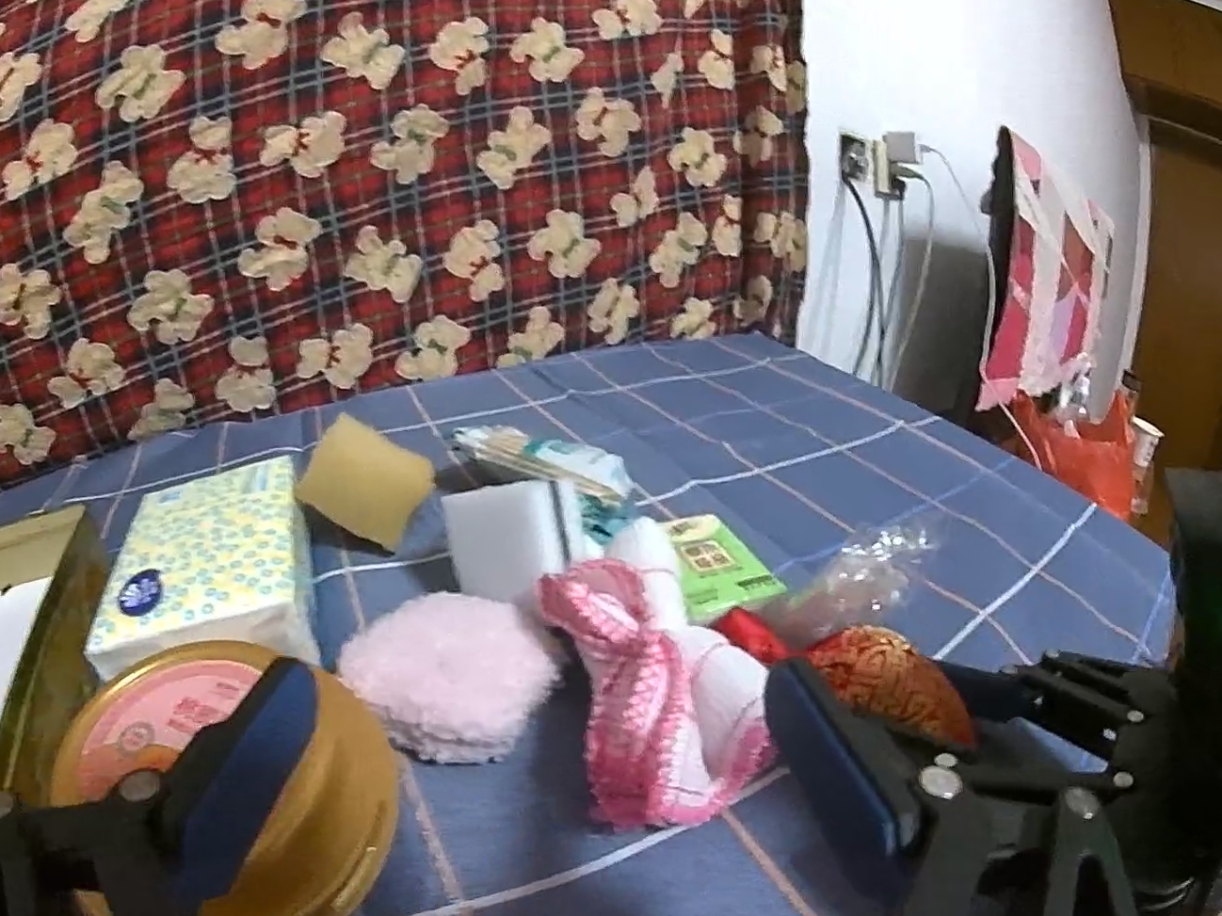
In a mirror-image copy of this photo, is the yellow tissue pack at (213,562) to the left or right of the pink puff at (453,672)?
right

Which fits the blank to make this true, closer to or farther from: 'the pink puff is ___ the camera than the yellow sponge'?
closer to

If a grayscale depth render shows close things white and distant things black, which would be whiter, the yellow sponge or the pink puff?
the pink puff

If the yellow sponge were shoved to the right across the picture, would it head toward the edge or the middle?
the middle

If a laser pointer's dot moved from the yellow tissue pack to the pink puff on a screen displaying this picture, would it travel left or right?
right

